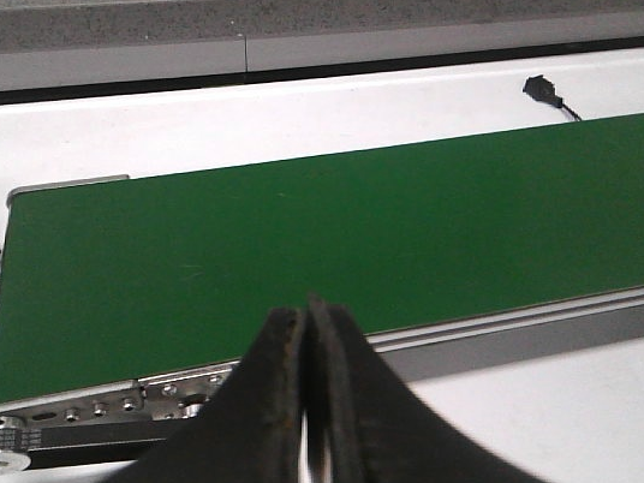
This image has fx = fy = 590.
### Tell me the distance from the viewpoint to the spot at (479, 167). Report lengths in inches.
16.8 in

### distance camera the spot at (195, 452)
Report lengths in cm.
6.9 cm

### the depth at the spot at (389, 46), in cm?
59.2 cm

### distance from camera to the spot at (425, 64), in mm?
620 mm

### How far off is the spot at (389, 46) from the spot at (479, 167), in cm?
22.4 cm

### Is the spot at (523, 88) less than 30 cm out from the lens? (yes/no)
No

